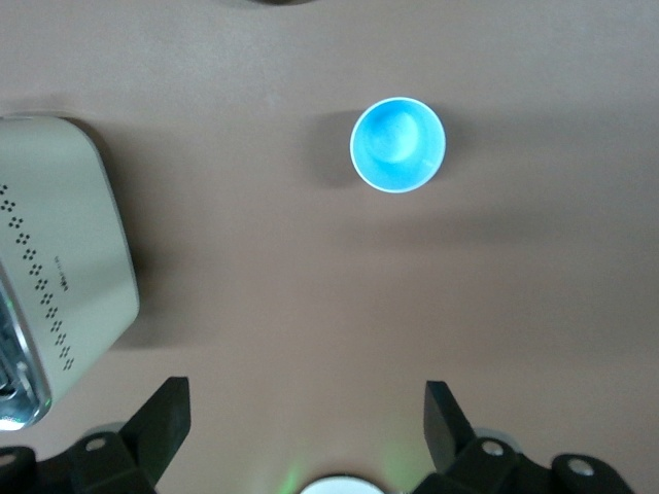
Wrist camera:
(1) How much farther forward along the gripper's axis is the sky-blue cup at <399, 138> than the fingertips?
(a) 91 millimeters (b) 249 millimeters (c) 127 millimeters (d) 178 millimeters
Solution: (b)
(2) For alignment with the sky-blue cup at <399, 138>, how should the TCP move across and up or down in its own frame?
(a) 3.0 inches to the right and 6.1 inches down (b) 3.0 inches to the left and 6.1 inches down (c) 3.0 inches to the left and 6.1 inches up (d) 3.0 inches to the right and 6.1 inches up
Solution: (d)
